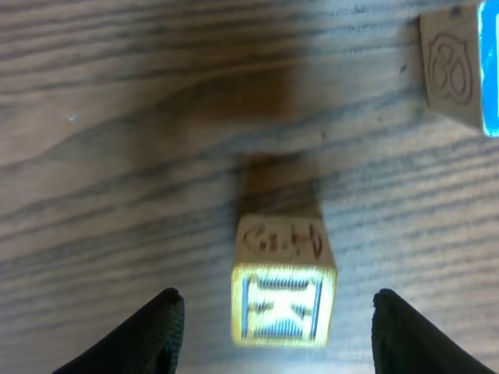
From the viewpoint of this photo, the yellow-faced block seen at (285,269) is 9.2 cm away.
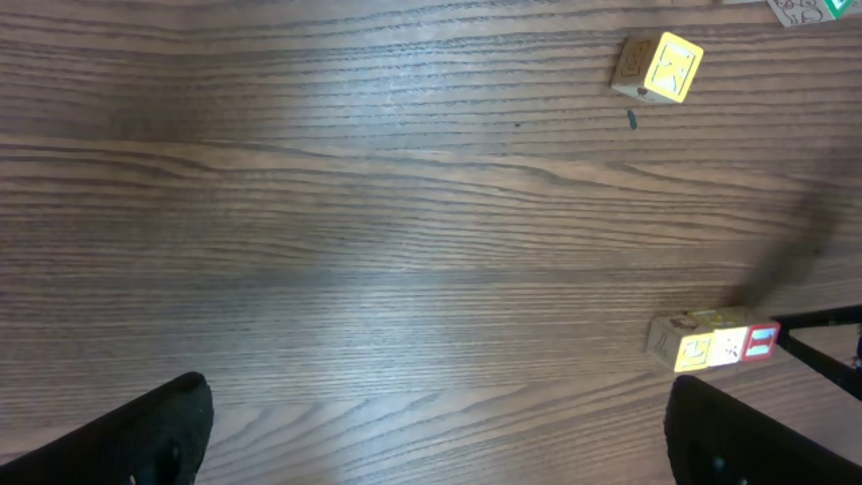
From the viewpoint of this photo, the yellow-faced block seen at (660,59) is 23.4 cm away.
